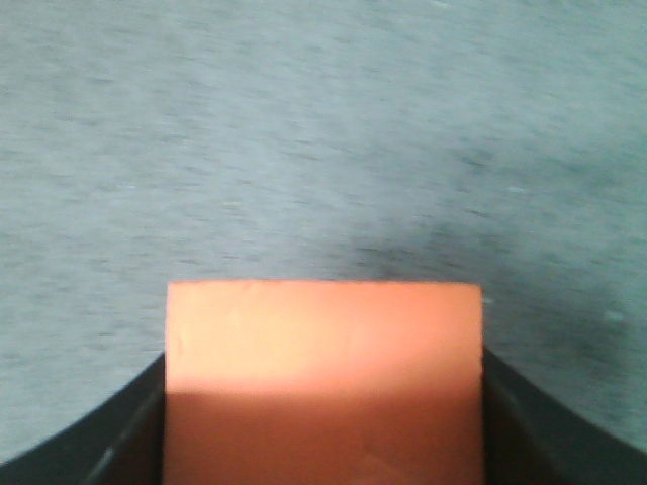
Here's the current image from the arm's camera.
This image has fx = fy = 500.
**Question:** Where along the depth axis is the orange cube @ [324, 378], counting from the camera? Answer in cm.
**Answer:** The camera is 9 cm from the orange cube @ [324, 378].

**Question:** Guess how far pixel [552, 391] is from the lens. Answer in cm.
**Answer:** Approximately 21 cm.

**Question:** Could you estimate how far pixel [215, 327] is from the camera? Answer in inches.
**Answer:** Its depth is about 4 in.

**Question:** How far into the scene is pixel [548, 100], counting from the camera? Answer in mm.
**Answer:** Roughly 240 mm.

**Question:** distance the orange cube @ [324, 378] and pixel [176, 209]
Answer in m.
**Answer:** Best guess: 0.17 m.

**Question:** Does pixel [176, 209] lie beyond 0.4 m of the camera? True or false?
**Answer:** False.

